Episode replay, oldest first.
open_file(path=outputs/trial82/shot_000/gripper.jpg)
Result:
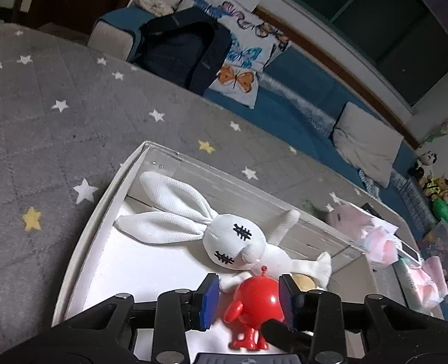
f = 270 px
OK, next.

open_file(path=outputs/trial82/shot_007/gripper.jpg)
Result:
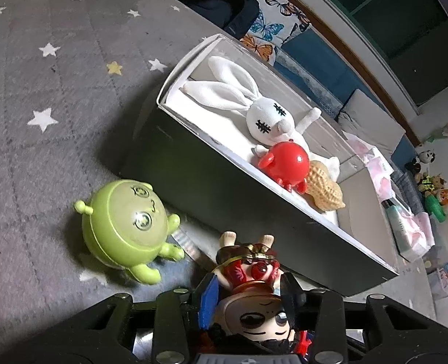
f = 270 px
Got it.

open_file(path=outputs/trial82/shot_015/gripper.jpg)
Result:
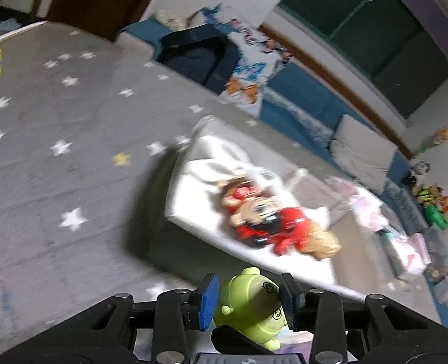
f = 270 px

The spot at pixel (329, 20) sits 2197 mm from the camera.
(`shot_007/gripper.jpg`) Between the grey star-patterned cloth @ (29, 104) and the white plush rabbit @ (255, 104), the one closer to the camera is the grey star-patterned cloth.
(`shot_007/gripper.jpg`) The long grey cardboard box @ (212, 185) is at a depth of 177 mm.
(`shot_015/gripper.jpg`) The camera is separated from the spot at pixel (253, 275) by 164 mm.
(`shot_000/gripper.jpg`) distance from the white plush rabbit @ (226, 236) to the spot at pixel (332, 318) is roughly 159 mm
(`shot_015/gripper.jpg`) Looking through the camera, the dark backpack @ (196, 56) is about 1218 mm away.
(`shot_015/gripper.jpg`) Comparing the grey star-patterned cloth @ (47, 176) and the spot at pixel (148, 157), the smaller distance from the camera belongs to the grey star-patterned cloth @ (47, 176).
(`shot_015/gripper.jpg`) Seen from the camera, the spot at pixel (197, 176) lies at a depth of 349 mm.
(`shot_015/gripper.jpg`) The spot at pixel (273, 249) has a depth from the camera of 337 mm.
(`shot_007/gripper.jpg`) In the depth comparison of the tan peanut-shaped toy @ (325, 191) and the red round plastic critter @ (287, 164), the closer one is the red round plastic critter.
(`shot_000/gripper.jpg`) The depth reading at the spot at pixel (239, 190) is 248 mm.
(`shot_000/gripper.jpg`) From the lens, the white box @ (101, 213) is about 159 mm away.
